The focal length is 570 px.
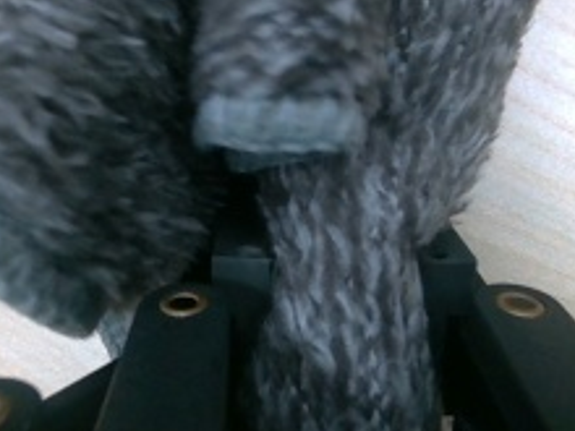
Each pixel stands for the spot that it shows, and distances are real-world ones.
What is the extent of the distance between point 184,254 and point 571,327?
51 mm

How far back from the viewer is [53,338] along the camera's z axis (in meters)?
0.126

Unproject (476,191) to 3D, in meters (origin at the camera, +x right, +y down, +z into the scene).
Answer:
(0.041, -0.005, 0.124)

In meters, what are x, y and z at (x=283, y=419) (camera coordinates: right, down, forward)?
(-0.001, 0.025, 0.071)

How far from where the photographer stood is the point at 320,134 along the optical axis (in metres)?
0.065

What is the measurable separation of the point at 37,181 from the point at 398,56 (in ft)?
0.158

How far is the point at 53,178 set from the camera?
2.60 inches

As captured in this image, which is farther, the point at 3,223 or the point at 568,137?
the point at 568,137

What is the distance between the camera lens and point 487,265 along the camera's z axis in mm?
122

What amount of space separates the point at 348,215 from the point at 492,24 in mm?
33

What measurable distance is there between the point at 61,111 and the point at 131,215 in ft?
0.056

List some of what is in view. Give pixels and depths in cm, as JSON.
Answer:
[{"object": "bunched grey cloth", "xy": [241, 35], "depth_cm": 6.2}]

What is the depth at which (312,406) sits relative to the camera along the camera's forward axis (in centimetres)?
7.0

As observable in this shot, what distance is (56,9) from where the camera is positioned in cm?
6.0

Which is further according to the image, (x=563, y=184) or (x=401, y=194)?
(x=563, y=184)

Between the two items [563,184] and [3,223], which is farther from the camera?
[563,184]

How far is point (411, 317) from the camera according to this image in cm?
7.3

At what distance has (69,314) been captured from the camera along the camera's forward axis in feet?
0.244
